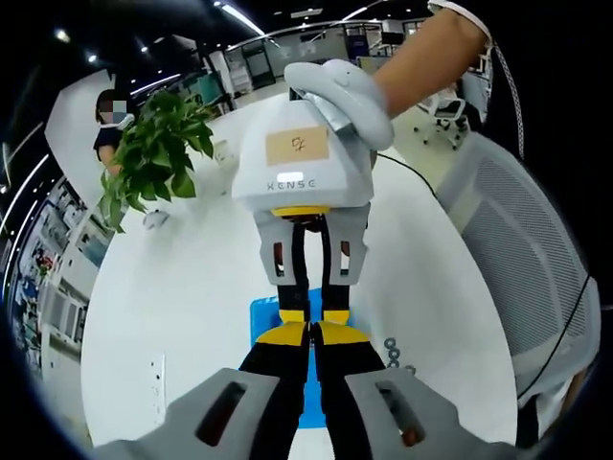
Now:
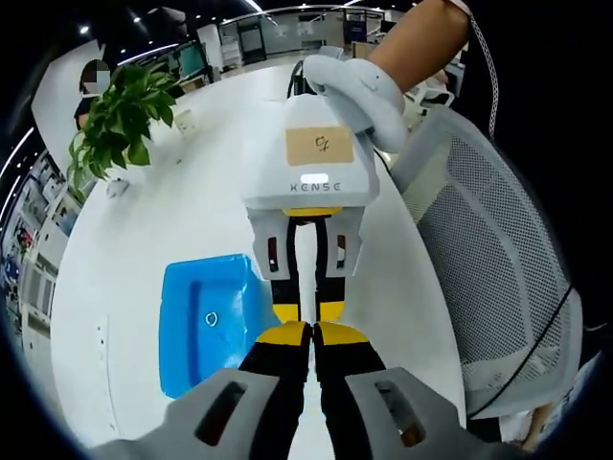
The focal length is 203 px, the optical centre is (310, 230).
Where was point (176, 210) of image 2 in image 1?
[236, 243]
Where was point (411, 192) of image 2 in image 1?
[456, 212]
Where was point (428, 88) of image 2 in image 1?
[440, 98]
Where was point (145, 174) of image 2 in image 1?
[186, 206]
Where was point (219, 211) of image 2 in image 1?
hidden
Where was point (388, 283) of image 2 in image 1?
[449, 294]
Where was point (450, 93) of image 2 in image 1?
[461, 100]
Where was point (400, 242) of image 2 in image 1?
[454, 259]
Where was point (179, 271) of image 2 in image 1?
[264, 305]
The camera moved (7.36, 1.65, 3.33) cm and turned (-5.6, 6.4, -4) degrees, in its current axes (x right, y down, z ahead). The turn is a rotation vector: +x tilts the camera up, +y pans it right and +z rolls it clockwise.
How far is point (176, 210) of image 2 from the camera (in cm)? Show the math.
In image 1: (236, 243)
Lens distortion: too large to triangulate
Depth ≈ 34.0 cm
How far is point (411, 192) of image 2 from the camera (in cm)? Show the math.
In image 1: (456, 212)
Lens distortion: too large to triangulate
Depth ≈ 33.6 cm
